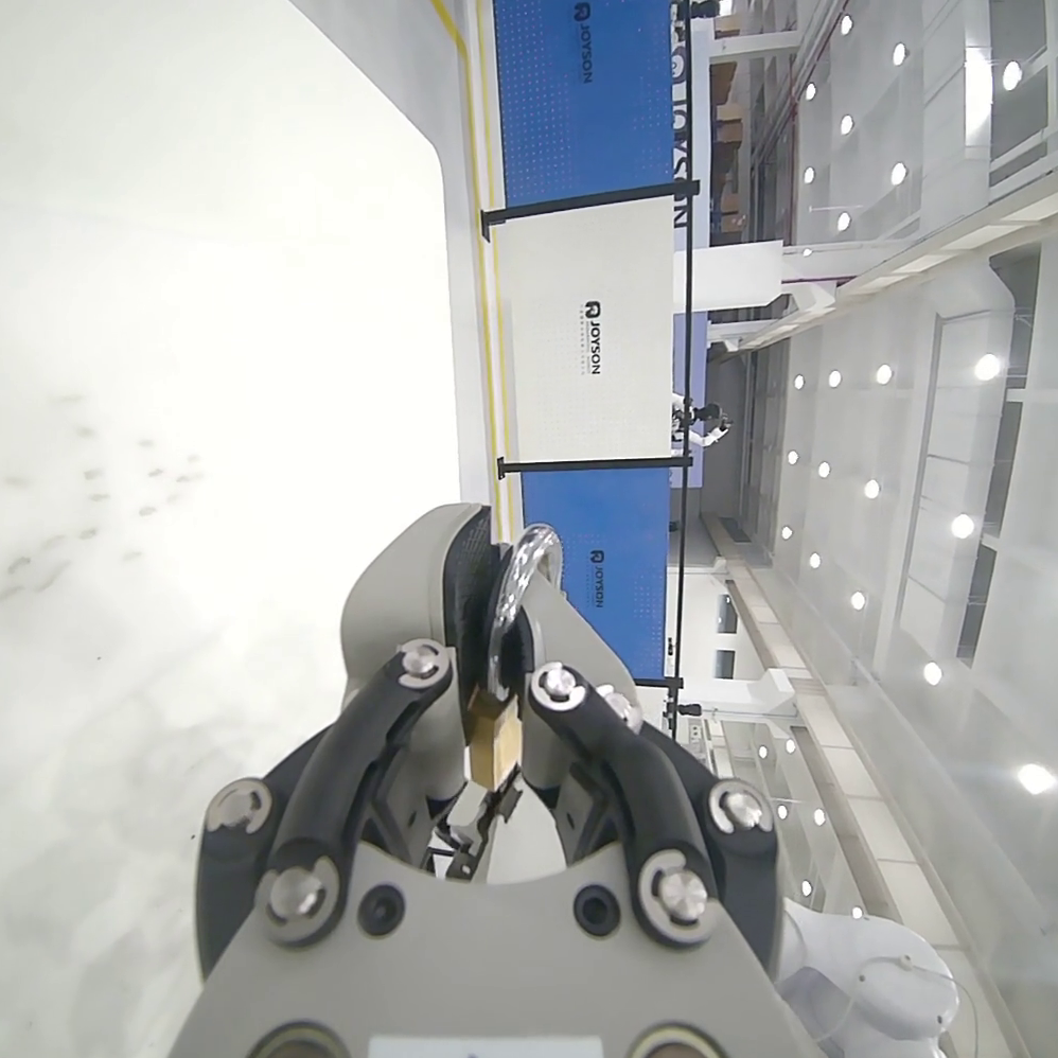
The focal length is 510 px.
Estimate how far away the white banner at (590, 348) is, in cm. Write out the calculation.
Real size ≈ 147.9 cm
Edge pixels: (582, 209), (597, 458)
Size in the image = √((597 - 582)² + (458 - 209)²) = 249 px
Distance = focal length × real size / size in the image = 510 × 147.9 / 249 = 302.9 cm
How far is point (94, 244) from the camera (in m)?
0.197
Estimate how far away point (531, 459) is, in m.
3.476
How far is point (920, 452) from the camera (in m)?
4.378
